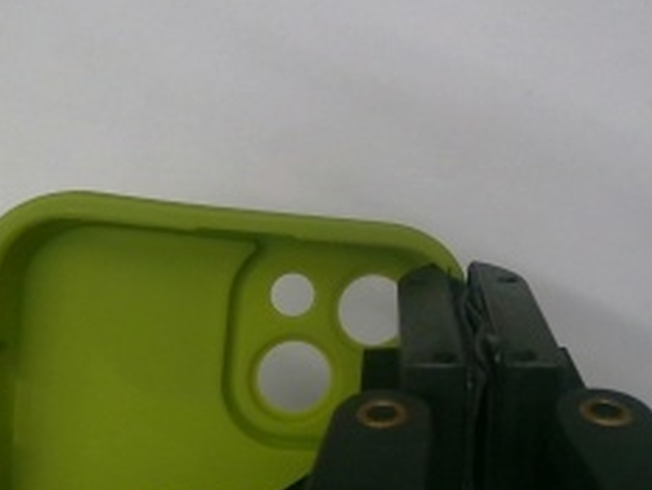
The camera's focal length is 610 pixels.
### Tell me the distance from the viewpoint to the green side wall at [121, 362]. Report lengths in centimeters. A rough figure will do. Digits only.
10

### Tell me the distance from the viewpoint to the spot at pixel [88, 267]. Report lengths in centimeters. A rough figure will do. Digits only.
10

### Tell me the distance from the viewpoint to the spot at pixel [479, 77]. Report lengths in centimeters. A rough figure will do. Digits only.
18

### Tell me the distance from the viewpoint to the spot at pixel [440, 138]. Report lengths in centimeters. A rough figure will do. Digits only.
18

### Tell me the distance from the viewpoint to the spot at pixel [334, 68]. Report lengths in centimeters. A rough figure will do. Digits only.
19

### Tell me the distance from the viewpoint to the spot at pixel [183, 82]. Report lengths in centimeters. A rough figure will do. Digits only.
20

